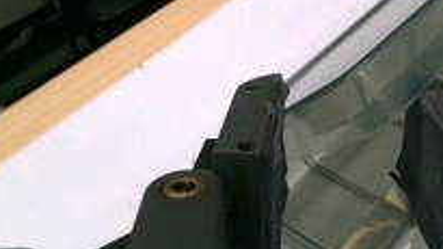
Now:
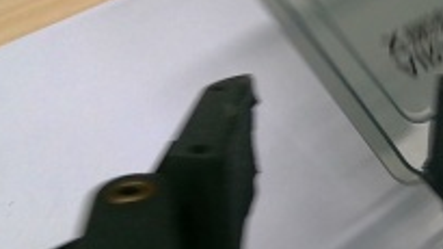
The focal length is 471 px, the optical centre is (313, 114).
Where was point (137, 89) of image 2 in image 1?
[63, 186]
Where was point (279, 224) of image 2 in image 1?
hidden
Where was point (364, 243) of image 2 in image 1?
hidden
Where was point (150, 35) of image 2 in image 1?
[70, 150]
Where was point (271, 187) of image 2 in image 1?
hidden
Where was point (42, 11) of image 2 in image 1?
out of view
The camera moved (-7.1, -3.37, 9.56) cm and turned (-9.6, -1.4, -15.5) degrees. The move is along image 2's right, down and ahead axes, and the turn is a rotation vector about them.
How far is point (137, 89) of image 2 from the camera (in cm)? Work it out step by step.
Match in image 1: (63, 186)
Lens distortion: small
Corrected for the turn = (63, 186) rotated by (9.6, 1.4, 15.5) degrees = (78, 40)
Disparity in x = 78 - 137 = -59 px
Pixels from centre = 78 - 313 = -235 px
Depth = (focal length · move right - pixels from centre · move ahead) / disparity = (471 · (-7.1) - (-235) · 9.56) / (-59) = (-3344.1 - (-2246.6)) / (-59) = -1097.5 / (-59) = 18.6 cm
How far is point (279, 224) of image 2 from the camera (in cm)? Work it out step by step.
Match in image 1: hidden, so can't triangulate
Depth ≈ 14.4 cm
